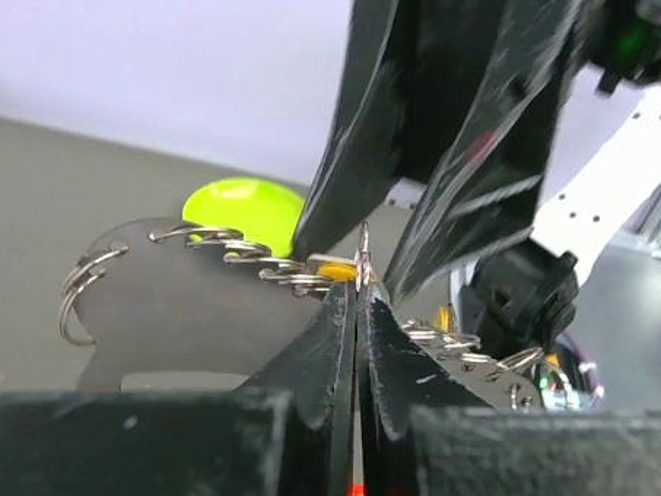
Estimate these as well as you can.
> Checking: how far is pixel (501, 22) from my camera right now in cm? No need to be exact.
Maybe 19 centimetres.
> Checking: how far is pixel (43, 302) from my camera right now in cm? No need to be exact.
Maybe 55 centimetres.
> Checking: how far is pixel (604, 301) from my camera right now in cm? No need to be exact.
Maybe 68 centimetres.
> Checking: how far is pixel (544, 97) from my camera right now in cm? No need to be exact.
Maybe 19 centimetres.
> Checking: how far is pixel (299, 75) from my camera right now in cm? No need to be exact.
Maybe 74 centimetres.
> Checking: how far is pixel (439, 374) from my camera right now in cm? No need to be exact.
Maybe 9 centimetres.
